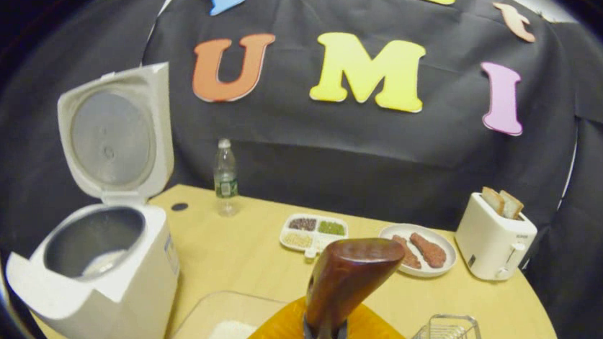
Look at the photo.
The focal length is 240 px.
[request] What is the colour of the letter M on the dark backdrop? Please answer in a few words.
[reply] Yellow
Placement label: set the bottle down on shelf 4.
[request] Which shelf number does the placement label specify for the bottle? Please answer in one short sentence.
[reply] The label specifies shelf 4.
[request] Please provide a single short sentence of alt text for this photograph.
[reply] Kitchen appliances and food items are arranged on a table before a dark backdrop with decorative letters.
[request] Can you tell me whether the spot at column 346, row 278 or the table at column 233, row 252 is closer to the camera?
[reply] The spot at column 346, row 278 is nearer.
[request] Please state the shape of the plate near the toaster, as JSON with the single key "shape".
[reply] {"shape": "round"}
